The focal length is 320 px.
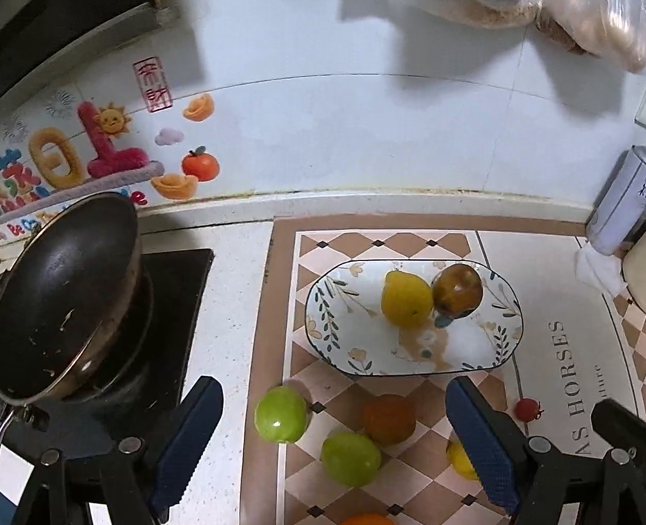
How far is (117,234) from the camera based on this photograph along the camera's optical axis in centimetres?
37.3

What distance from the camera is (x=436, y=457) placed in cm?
27.9

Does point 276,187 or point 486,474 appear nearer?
point 486,474

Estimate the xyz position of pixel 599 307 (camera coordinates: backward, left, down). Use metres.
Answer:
(-0.366, -0.449, 0.061)

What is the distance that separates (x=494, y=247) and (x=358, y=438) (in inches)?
14.19

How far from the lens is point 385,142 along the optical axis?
1.366 ft

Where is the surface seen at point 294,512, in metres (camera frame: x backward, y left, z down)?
(-0.253, 0.032, 0.259)

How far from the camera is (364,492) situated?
263 millimetres

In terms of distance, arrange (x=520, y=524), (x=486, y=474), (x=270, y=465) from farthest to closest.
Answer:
(x=270, y=465)
(x=486, y=474)
(x=520, y=524)

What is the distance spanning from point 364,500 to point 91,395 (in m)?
0.340

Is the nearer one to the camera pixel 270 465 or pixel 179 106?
pixel 270 465

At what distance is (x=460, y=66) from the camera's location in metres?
0.313

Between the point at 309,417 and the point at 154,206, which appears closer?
the point at 309,417

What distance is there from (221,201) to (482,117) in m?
0.418

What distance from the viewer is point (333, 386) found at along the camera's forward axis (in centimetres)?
34.2

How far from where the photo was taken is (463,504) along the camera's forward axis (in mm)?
239

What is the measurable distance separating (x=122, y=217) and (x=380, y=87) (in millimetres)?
367

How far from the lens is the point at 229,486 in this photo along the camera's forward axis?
0.896ft

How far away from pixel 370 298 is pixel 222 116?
1.032 feet

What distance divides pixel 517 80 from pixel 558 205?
26.8 centimetres

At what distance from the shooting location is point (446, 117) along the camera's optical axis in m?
0.374

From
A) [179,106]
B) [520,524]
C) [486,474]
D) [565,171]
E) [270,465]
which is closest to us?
[520,524]

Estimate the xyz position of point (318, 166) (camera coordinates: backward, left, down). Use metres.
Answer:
(-0.454, 0.008, -0.143)
